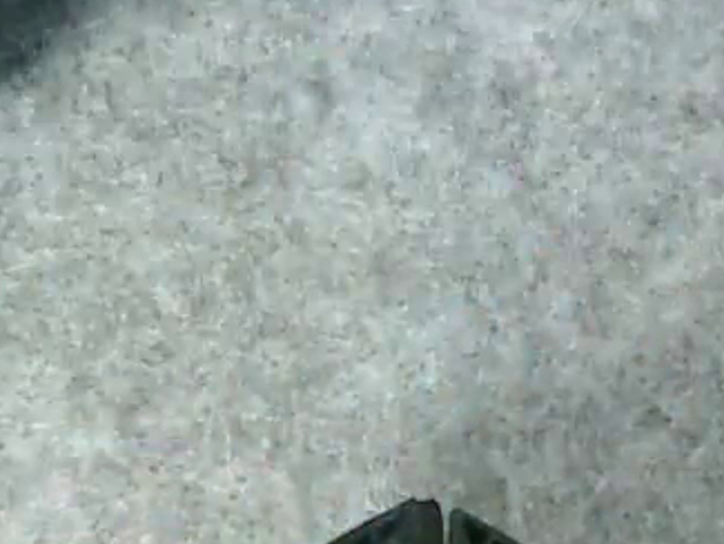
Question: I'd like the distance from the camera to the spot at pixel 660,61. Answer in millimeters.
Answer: Approx. 139 millimeters.

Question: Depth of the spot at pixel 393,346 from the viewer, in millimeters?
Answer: Approx. 140 millimeters.

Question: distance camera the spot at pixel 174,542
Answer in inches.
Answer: Approx. 5.6 inches.

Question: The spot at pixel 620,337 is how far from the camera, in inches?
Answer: Approx. 5.2 inches.

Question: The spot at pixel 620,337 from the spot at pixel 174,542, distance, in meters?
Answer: Approx. 0.067 meters.

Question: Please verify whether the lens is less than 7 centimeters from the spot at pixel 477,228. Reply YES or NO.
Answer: NO.

